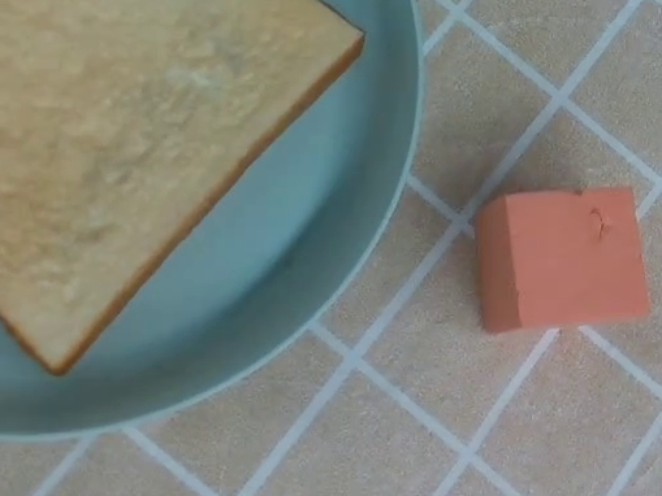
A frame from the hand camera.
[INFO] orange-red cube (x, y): (561, 260)
